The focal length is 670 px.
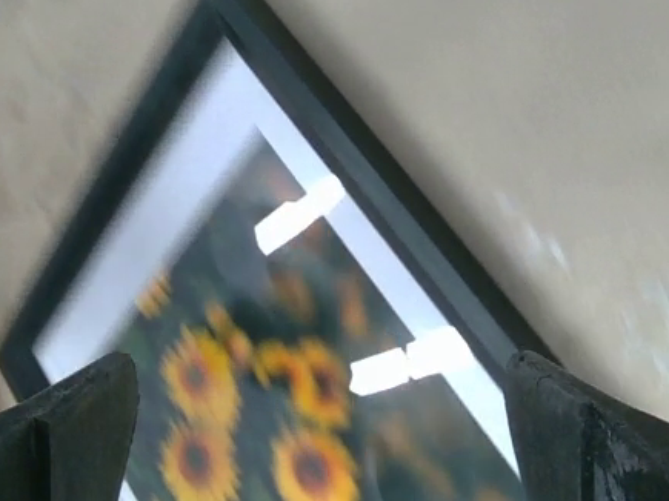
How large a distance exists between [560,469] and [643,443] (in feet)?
0.087

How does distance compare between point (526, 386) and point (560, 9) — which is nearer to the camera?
point (526, 386)

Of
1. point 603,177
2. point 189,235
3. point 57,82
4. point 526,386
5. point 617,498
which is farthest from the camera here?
point 57,82

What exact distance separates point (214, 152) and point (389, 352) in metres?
0.145

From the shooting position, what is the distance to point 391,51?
304mm

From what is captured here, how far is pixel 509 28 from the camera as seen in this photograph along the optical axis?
27.3 cm

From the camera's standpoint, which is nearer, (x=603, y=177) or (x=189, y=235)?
(x=603, y=177)

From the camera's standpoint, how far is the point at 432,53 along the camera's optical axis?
29.3cm

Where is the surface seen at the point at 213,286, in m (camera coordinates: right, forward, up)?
(-0.069, 0.381, -0.021)

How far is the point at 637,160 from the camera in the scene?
9.86 inches

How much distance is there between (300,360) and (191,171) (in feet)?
0.403

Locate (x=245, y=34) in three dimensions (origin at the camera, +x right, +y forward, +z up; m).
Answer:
(-0.044, 0.334, 0.105)

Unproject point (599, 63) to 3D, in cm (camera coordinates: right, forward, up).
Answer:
(9.9, 25.5, 7.0)

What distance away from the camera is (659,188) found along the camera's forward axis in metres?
0.247

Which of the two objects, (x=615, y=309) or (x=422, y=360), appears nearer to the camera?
(x=615, y=309)

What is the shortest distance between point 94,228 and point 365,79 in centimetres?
21.5

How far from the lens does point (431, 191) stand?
299 mm

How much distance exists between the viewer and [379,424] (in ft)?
1.072

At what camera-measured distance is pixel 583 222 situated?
0.865ft

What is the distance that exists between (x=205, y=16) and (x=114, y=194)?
0.127 meters

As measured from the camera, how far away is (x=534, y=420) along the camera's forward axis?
0.420 ft

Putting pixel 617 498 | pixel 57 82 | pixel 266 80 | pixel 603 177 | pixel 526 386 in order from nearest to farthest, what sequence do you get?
pixel 617 498
pixel 526 386
pixel 603 177
pixel 266 80
pixel 57 82

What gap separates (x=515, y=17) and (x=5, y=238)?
411 mm
